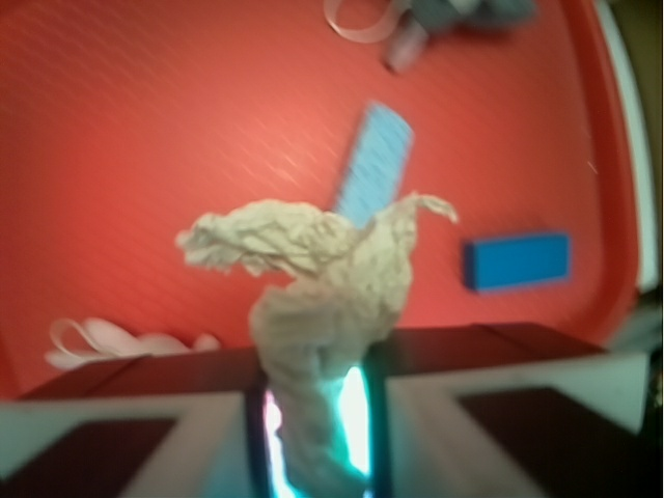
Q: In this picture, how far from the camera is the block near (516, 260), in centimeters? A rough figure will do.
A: approx. 19 centimeters
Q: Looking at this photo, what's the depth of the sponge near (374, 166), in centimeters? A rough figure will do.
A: approx. 17 centimeters
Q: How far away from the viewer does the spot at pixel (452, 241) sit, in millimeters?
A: approx. 194 millimeters
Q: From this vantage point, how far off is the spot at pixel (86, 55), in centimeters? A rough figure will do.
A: approx. 16 centimeters
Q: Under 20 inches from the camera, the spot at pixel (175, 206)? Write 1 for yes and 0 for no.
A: 1
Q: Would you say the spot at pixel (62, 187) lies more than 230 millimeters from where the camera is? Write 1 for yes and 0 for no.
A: 0
